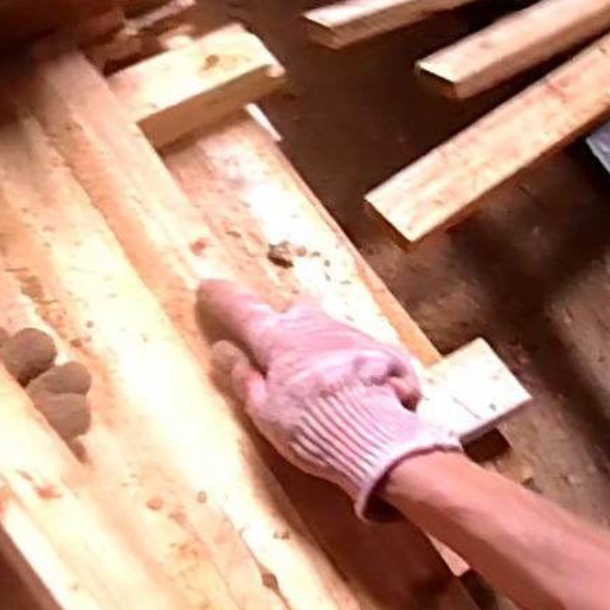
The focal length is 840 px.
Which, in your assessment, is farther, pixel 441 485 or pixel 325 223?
pixel 325 223

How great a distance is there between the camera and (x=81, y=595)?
39.1 cm

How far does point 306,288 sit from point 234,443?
0.180m

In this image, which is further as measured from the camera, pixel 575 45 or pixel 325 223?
pixel 575 45

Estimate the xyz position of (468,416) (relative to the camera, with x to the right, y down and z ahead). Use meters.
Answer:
(0.104, 0.070, 0.521)

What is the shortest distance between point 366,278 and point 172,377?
0.183 meters

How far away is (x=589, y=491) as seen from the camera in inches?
28.58

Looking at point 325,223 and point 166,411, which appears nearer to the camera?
point 166,411

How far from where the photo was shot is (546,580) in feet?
1.171

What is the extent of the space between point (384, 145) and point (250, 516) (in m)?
0.571

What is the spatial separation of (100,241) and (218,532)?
0.691ft

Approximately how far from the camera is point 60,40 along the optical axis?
65.0cm

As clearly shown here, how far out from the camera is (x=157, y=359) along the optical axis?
0.508 m

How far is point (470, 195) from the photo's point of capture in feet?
2.102

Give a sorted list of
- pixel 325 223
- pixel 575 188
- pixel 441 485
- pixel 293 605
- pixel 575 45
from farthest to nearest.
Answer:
pixel 575 188
pixel 575 45
pixel 325 223
pixel 293 605
pixel 441 485

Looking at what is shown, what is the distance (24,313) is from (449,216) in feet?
1.012

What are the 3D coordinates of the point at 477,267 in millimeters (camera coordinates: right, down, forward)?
(175, -38, 845)

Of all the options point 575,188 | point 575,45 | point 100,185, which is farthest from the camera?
point 575,188

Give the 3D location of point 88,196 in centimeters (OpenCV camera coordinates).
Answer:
(-14.1, -7.0, 57.4)

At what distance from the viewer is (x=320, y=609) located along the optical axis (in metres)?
0.430

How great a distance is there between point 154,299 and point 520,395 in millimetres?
239

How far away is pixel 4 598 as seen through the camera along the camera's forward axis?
441 millimetres

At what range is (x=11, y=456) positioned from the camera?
0.433 meters
